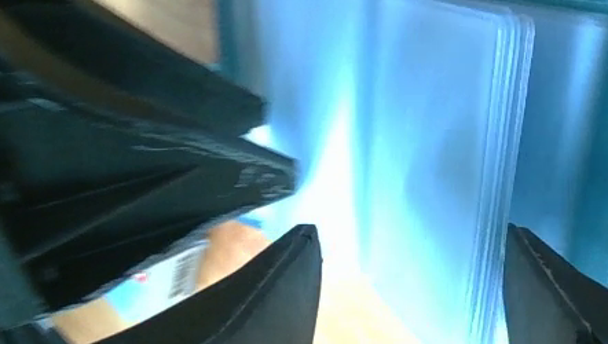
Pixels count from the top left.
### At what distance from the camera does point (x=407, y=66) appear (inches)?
approximately 6.2 in

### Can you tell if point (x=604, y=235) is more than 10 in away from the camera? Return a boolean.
false

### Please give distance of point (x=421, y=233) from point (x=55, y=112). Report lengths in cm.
approximately 9.6 cm

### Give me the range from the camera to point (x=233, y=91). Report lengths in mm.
approximately 210 mm

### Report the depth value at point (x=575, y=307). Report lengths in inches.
approximately 3.3 in

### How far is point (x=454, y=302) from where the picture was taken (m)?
approximately 0.157 m

